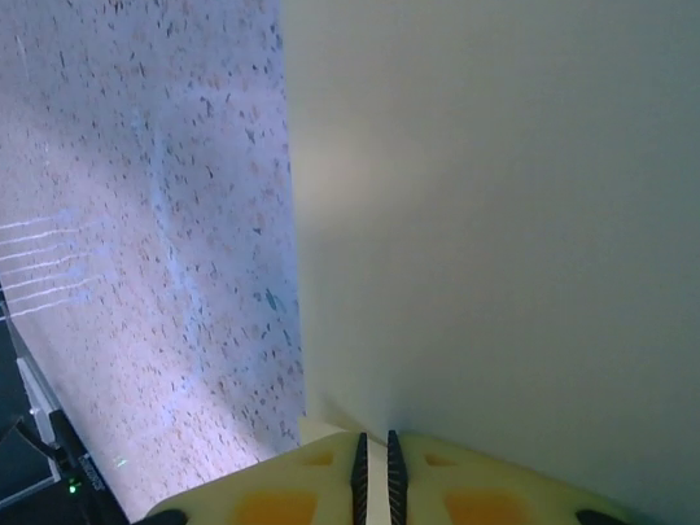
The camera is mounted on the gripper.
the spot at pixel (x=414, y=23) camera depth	0.07 m
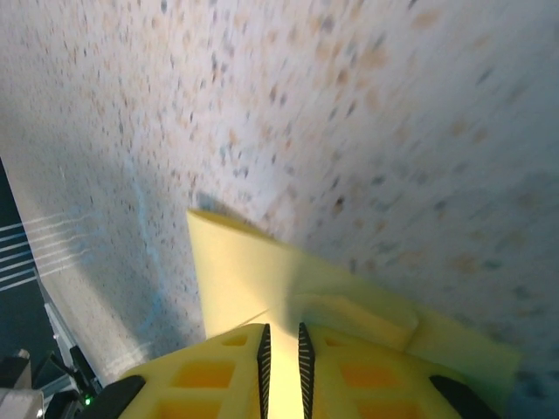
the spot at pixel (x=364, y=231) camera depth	0.07 m
